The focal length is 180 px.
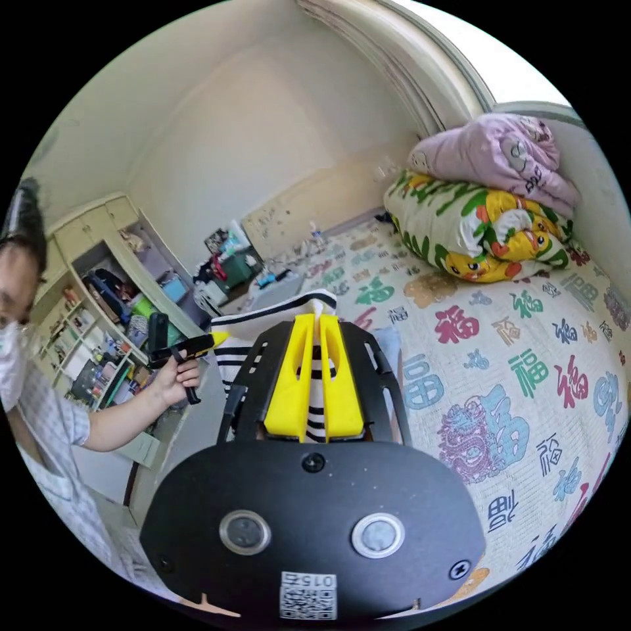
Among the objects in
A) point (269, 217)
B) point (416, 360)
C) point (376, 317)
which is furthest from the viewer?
point (269, 217)

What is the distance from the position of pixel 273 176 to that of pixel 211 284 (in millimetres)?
1633

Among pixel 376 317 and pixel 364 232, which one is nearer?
pixel 376 317

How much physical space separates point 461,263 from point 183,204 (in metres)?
3.268

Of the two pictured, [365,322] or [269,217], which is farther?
[269,217]

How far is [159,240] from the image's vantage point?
7.774 ft

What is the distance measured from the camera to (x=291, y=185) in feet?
6.006

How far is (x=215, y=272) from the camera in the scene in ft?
7.183

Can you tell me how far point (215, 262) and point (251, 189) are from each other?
104.5cm

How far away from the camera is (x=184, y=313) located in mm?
2831

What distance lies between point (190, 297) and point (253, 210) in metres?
2.151

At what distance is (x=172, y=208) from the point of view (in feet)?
6.638

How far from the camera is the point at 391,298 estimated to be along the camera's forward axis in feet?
2.383

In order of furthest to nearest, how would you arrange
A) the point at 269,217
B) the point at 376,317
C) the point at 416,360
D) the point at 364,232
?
the point at 269,217, the point at 364,232, the point at 376,317, the point at 416,360

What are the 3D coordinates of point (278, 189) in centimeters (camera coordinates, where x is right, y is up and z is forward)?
(-47.7, 157.1, 187.9)

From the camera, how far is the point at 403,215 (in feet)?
2.901

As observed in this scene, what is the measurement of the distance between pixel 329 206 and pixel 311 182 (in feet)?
1.148

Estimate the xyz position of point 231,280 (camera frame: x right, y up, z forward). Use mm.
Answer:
(-1156, 522, 2273)

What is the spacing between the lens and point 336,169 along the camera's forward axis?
1646mm

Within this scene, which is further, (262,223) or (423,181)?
(262,223)

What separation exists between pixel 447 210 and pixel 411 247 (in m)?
0.350

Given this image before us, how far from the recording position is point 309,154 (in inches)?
62.20

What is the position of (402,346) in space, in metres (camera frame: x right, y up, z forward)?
(0.265, -0.082, 0.541)
